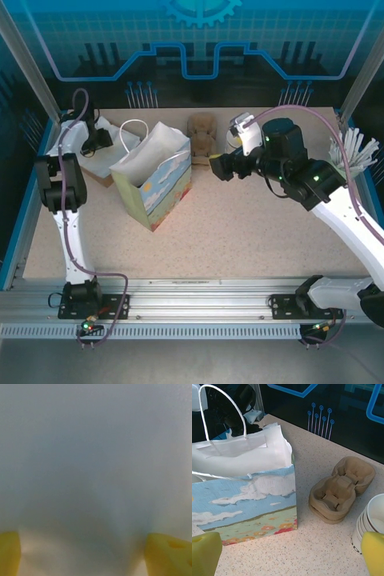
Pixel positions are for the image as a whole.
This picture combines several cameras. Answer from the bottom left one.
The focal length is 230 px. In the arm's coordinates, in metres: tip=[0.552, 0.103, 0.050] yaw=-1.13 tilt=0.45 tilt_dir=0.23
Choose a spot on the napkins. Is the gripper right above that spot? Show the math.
Napkins: pixel (79, 433)
Spot straight below the gripper: (81, 544)
Error right in the image: about -0.002 m
Error up in the image: about 0.044 m
Image right, in the arm's axes = (cos(yaw), sin(yaw)) = (cos(-1.13), sin(-1.13)) = (0.427, -0.904)
Image up, in the arm's axes = (-sin(yaw), cos(yaw)) = (0.904, 0.427)
Move = error right * image right + error up * image up = -0.002 * (0.427, -0.904) + 0.044 * (0.904, 0.427) = (0.039, 0.021) m
Goal = tip + move = (0.552, 0.103) + (0.039, 0.021) = (0.591, 0.124) m
Length of the move = sqrt(0.039^2 + 0.021^2) = 0.044 m
Lined up (within 0.02 m)? 0.044 >= 0.02, so no
